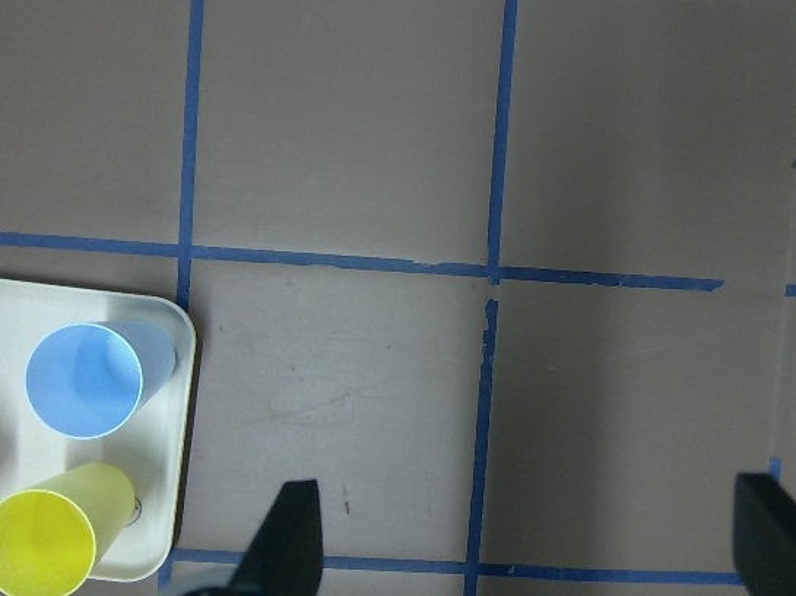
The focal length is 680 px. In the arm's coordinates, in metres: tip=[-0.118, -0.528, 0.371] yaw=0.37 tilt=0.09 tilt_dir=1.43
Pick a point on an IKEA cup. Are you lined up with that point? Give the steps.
IKEA cup: pixel (92, 373)
Going straight down, the gripper lands at: (467, 306)
Error right in the image: about -0.264 m
Error up in the image: about -0.035 m
Image right, in the arm's axes = (cos(yaw), sin(yaw)) = (cos(0.37), sin(0.37)) = (0.932, 0.362)
Image up, in the arm's axes = (-sin(yaw), cos(yaw)) = (-0.362, 0.932)
Move = error right * image right + error up * image up = -0.264 * (0.932, 0.362) + (-0.035) * (-0.362, 0.932) = (-0.233, -0.128) m
Goal = tip + move = (-0.118, -0.528) + (-0.233, -0.128) = (-0.351, -0.656) m
Distance to move = sqrt((-0.233)^2 + (-0.128)^2) = 0.266 m
Lined up (within 0.02 m)? 0.266 >= 0.02, so no
